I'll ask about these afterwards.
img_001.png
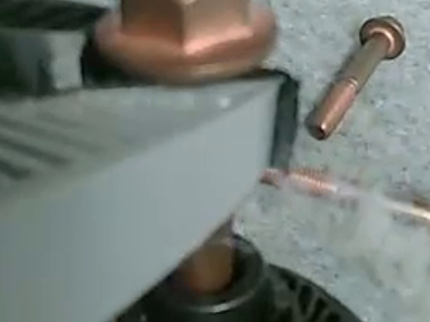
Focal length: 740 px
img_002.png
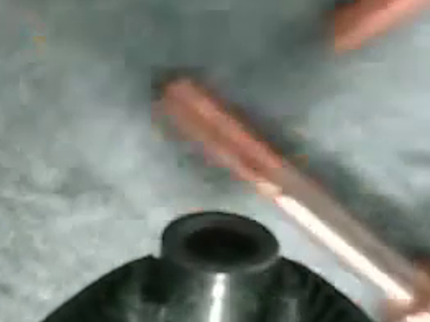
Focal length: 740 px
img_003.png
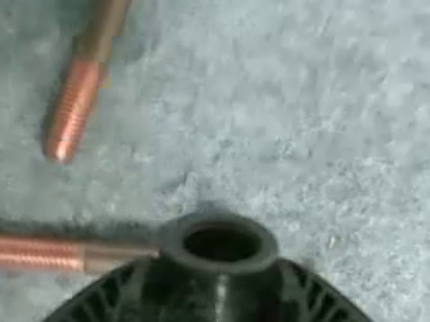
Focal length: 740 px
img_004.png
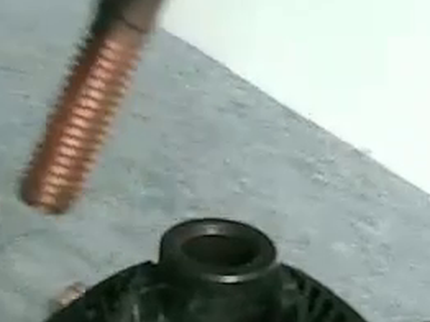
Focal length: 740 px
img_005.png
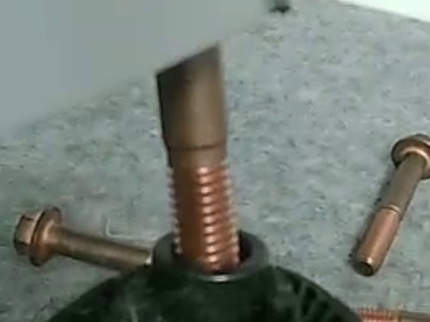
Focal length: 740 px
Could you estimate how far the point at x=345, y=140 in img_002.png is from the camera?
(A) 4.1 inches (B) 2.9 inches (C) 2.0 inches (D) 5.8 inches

(D) 5.8 inches

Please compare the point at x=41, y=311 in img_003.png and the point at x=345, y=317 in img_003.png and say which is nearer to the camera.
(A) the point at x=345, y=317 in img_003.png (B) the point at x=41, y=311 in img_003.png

(A) the point at x=345, y=317 in img_003.png

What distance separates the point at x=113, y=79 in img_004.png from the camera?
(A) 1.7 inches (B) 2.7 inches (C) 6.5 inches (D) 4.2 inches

(D) 4.2 inches

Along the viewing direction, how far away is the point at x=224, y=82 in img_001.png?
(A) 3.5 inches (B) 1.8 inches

(A) 3.5 inches

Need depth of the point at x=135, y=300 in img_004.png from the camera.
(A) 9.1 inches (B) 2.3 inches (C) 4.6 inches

(C) 4.6 inches

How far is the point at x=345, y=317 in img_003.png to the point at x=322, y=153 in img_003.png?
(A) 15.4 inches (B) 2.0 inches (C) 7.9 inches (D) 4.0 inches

(D) 4.0 inches

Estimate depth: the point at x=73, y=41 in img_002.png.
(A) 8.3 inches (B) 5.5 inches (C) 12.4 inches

(B) 5.5 inches

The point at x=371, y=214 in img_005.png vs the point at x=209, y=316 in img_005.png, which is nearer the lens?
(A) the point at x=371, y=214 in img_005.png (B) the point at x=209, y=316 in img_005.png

(B) the point at x=209, y=316 in img_005.png

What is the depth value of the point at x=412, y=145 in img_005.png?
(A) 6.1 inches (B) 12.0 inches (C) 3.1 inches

(B) 12.0 inches

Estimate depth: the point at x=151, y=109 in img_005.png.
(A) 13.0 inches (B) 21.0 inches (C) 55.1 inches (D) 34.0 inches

(A) 13.0 inches

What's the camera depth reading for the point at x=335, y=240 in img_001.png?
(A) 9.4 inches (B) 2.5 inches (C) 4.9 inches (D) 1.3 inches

(A) 9.4 inches

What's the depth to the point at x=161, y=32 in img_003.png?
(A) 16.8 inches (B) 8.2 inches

(B) 8.2 inches

